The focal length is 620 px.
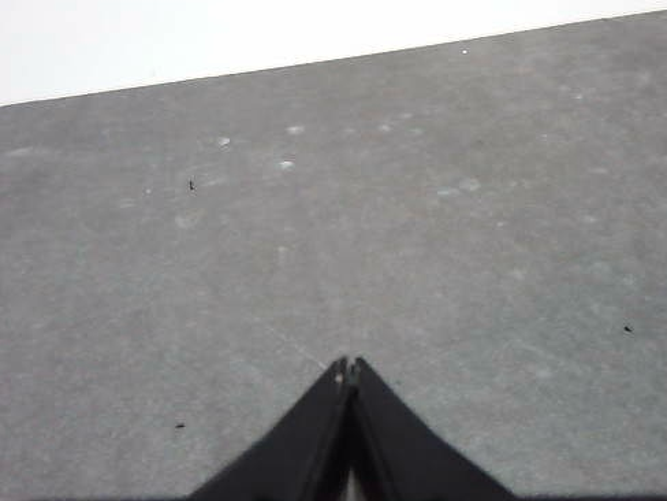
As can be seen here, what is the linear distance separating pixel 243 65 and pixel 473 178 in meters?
0.382

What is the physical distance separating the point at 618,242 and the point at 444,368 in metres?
0.152

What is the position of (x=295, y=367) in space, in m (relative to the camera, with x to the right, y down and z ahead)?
(-0.018, 0.058, 0.305)

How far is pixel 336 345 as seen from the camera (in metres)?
0.316

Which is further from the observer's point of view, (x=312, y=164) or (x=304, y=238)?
(x=312, y=164)

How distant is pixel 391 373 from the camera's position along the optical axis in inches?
11.65

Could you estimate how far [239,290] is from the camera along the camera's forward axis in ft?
1.197

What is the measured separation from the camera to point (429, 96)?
610mm

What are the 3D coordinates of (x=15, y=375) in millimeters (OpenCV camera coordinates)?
(-162, 64, 322)

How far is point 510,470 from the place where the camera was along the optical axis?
24.5 centimetres

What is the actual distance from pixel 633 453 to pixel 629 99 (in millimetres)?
408

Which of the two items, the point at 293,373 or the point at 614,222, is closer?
the point at 293,373

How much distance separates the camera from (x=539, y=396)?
275 mm

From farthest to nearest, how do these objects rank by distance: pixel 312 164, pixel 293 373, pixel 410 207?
pixel 312 164, pixel 410 207, pixel 293 373

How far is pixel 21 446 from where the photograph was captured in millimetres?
282

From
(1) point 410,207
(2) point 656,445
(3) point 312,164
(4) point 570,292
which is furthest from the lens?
(3) point 312,164

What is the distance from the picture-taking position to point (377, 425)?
98mm

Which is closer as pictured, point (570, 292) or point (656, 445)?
point (656, 445)

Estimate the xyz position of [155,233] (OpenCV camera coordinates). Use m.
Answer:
(-0.123, -0.012, 0.432)

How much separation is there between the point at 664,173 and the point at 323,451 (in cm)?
42.3

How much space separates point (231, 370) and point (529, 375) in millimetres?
143

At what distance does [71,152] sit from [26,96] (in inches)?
7.32

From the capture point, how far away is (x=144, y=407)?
29.4cm
